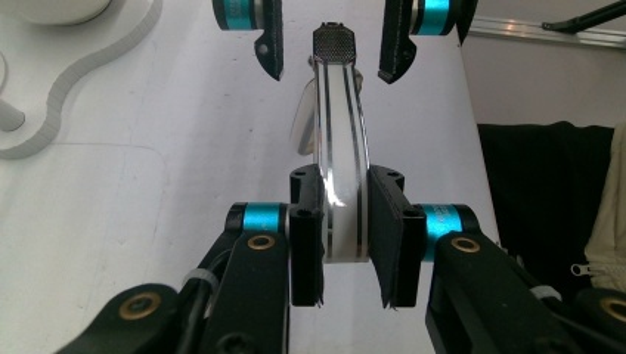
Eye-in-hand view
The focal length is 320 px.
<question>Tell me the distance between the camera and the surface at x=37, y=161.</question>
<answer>I'd estimate 10.4 in.</answer>
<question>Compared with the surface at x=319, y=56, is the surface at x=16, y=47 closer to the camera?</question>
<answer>No</answer>
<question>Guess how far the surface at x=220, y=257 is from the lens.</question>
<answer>Around 2.9 in.</answer>
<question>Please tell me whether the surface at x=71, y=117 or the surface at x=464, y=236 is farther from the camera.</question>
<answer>The surface at x=71, y=117 is the more distant one.</answer>
